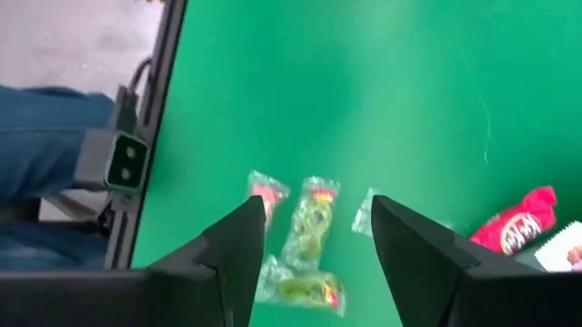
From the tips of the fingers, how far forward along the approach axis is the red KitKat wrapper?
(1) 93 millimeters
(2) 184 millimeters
(1)
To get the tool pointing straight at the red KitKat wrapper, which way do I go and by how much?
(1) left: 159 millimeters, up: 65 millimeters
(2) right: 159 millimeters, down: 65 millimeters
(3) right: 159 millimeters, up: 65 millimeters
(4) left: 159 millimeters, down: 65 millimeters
(2)
